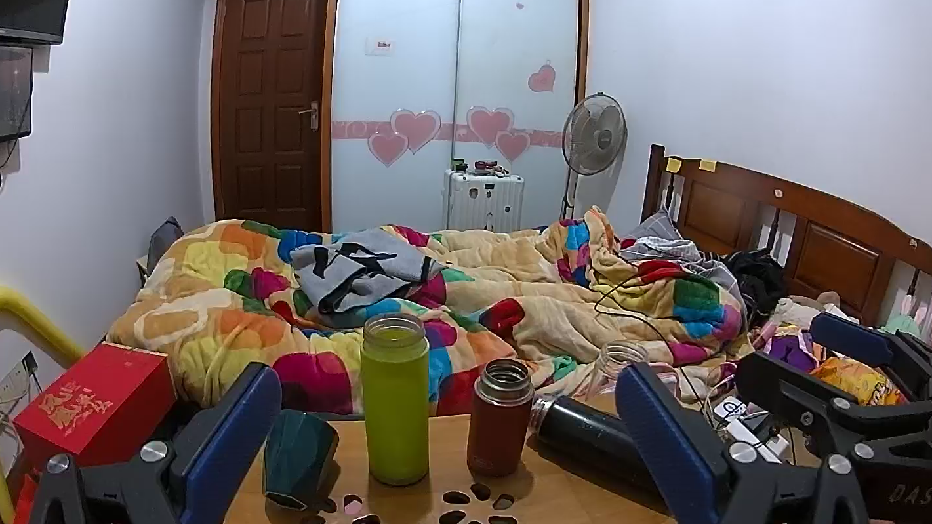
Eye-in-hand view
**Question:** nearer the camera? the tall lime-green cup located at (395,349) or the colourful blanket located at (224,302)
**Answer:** The tall lime-green cup is the nearer one.

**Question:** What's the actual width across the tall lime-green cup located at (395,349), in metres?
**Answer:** It's about 0.059 metres across.

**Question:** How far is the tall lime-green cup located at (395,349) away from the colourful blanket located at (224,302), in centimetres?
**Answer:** 56.1 centimetres or so.

